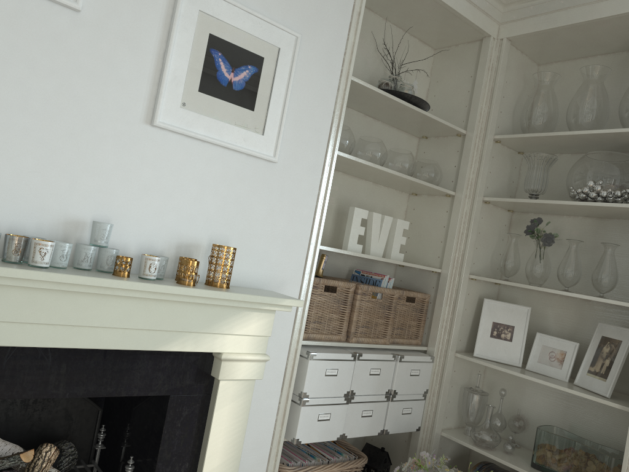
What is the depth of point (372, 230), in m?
2.642
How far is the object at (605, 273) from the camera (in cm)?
247.6
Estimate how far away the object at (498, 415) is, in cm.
281.2
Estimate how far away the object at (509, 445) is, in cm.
263.4
